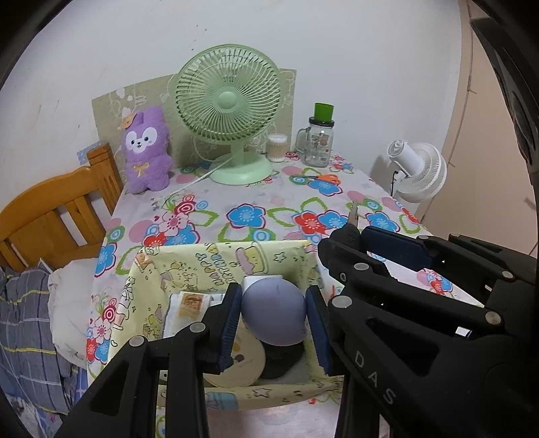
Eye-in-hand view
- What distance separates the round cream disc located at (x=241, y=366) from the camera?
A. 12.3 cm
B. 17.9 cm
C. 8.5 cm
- B. 17.9 cm
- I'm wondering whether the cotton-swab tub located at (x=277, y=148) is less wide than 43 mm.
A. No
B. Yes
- A. No
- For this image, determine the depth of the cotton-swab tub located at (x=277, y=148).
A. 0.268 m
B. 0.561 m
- B. 0.561 m
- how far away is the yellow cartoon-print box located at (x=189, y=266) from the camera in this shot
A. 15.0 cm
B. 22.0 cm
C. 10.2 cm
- B. 22.0 cm
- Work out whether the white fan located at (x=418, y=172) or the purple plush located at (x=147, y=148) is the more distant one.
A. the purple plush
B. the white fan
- B. the white fan
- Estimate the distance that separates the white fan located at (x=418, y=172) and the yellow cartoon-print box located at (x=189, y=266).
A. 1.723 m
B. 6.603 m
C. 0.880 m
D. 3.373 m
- C. 0.880 m
